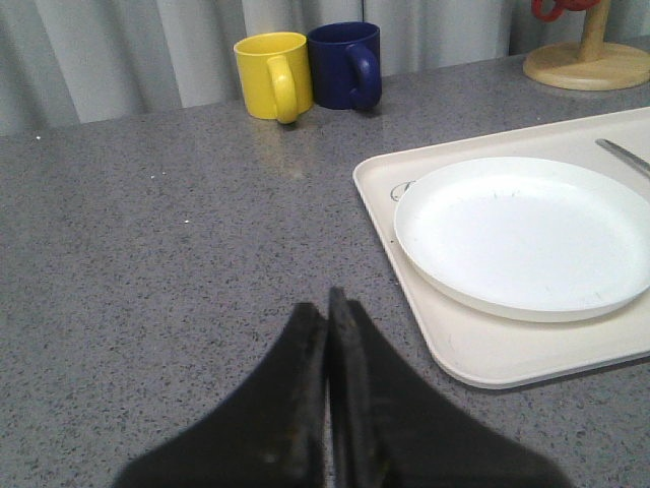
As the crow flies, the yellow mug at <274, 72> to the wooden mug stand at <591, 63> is 15in.
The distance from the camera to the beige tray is 12in.
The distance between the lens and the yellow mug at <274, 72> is 22in.
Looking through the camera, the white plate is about 15in away.
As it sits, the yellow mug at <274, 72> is 3in tall.
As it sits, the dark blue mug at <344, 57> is 3in tall.
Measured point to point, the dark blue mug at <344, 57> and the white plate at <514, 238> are 12in apart.
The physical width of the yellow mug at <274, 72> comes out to 3in.
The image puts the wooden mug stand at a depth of 24in.
